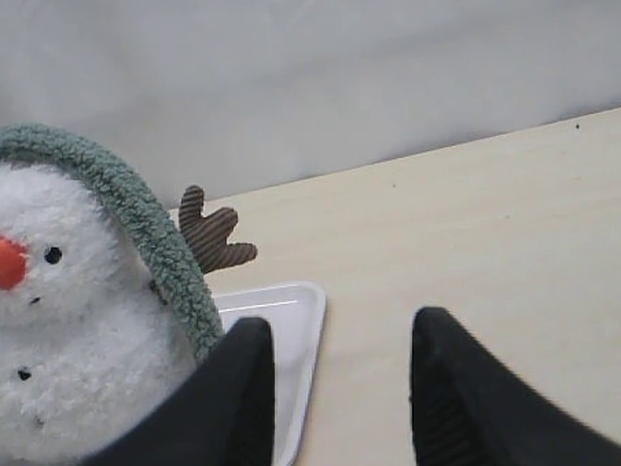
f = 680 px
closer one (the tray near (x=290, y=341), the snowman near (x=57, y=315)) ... the snowman
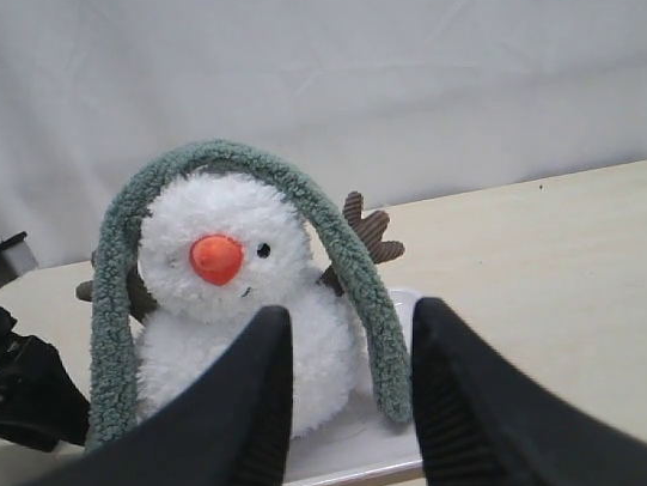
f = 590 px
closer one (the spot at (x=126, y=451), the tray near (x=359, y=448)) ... the spot at (x=126, y=451)
